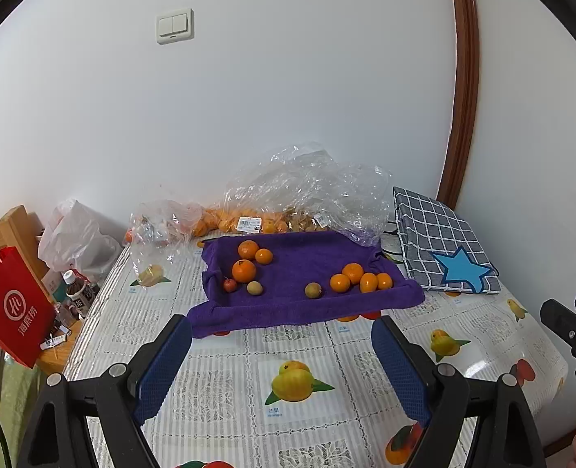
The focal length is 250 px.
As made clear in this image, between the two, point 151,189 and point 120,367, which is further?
point 151,189

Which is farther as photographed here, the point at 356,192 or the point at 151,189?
the point at 151,189

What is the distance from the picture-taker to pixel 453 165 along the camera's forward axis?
66.7 cm

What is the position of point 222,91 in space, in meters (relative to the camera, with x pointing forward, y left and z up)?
(0.520, 0.155, 0.345)

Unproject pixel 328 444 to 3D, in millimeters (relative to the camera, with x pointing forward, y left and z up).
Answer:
(203, -47, -232)

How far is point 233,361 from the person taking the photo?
0.994ft

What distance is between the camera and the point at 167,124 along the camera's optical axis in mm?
535

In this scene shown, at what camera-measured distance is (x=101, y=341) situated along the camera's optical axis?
29.6 cm

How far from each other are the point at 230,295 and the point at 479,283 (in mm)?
503

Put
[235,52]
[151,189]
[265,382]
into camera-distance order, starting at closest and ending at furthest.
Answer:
1. [265,382]
2. [235,52]
3. [151,189]

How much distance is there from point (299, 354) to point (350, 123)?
568 millimetres

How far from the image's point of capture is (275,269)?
18.91 inches

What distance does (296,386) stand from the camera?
27.3 cm

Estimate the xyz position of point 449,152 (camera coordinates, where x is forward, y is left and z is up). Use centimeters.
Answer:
(66.7, -52.7, 27.3)

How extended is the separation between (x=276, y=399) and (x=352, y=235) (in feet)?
1.230

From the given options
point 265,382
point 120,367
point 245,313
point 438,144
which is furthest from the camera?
point 438,144

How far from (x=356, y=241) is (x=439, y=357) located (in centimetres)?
30.1

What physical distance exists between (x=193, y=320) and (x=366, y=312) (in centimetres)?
27.5

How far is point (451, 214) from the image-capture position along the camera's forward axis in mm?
602

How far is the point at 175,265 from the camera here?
0.483 meters

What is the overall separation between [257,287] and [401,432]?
313 mm

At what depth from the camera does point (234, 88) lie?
1.711ft

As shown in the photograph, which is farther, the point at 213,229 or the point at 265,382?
the point at 213,229
